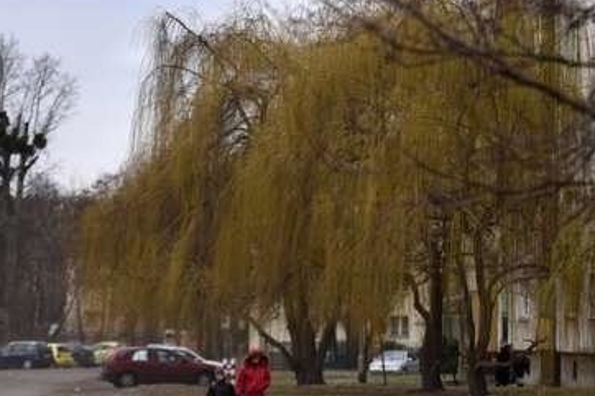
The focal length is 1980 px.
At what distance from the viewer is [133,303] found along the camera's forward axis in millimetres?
55542

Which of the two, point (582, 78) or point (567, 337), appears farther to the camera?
point (567, 337)

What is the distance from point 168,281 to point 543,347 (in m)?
10.4

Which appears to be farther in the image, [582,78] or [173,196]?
[173,196]

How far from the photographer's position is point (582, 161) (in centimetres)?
1033

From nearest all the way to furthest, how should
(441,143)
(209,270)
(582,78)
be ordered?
(582,78) → (441,143) → (209,270)

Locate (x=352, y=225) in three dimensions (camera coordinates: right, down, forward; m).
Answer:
(1.30, 0.66, 46.62)

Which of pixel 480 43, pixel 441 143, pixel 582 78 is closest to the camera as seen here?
pixel 480 43

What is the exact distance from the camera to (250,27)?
5520 cm

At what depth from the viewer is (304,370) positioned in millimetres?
60043

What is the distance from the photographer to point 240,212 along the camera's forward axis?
165 feet

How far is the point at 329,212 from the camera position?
156 ft

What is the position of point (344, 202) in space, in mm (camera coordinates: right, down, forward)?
(1119, 118, 47245)

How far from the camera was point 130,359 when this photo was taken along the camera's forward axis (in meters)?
72.8

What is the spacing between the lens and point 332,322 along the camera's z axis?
5108 centimetres

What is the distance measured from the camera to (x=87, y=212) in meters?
58.6

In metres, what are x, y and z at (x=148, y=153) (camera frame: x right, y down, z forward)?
(-4.22, -1.26, 56.25)

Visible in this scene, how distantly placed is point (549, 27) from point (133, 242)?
45.4 metres

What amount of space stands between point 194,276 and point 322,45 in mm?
8064

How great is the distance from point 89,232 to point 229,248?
831cm

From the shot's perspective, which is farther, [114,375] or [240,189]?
[114,375]

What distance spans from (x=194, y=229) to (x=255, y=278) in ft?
14.4

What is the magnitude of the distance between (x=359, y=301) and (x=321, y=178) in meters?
3.60
